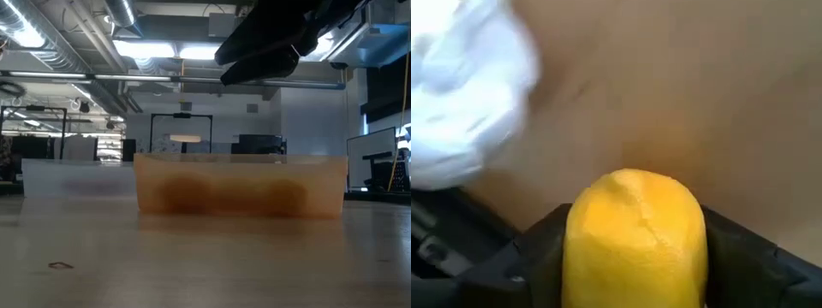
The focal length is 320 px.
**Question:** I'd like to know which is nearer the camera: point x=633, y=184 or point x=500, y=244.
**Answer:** point x=633, y=184

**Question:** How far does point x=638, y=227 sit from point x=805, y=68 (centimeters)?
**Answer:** 6.7

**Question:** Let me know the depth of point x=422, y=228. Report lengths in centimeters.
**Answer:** 12.5

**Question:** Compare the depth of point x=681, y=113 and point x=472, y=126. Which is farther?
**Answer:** point x=681, y=113

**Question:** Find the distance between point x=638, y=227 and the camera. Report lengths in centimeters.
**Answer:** 7.8

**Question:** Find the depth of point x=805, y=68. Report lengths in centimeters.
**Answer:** 9.5

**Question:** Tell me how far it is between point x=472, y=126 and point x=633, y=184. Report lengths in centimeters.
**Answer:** 4.4

